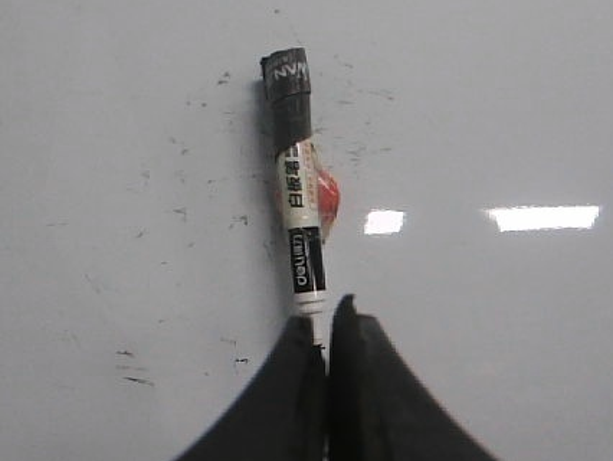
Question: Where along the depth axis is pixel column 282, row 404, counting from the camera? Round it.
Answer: About 8 centimetres

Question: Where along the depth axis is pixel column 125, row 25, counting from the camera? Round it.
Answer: About 34 centimetres

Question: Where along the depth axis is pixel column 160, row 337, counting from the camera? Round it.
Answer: About 34 centimetres

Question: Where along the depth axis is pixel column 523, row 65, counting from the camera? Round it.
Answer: About 34 centimetres

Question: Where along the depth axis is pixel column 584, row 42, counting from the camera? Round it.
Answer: About 34 centimetres

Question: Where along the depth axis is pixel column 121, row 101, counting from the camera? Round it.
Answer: About 34 centimetres

